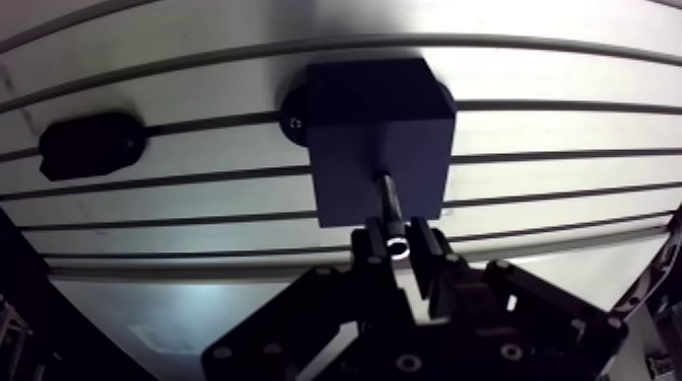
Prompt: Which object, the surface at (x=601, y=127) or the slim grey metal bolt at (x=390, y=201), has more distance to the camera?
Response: the surface at (x=601, y=127)

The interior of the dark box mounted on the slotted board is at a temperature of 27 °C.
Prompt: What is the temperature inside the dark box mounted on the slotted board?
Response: The temperature inside the dark box is 27 °C.

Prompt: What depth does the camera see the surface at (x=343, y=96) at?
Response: 203 millimetres

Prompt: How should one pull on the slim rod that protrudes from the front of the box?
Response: One should grip it firmly and pull steadily along its length to avoid bending it.

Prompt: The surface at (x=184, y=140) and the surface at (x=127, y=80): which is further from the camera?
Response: the surface at (x=184, y=140)

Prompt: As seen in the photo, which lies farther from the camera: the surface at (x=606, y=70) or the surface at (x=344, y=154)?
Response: the surface at (x=606, y=70)

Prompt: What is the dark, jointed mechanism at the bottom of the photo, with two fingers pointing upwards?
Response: A robotic gripper

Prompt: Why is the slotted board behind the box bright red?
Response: The slotted board is not bright red; it is whitish.

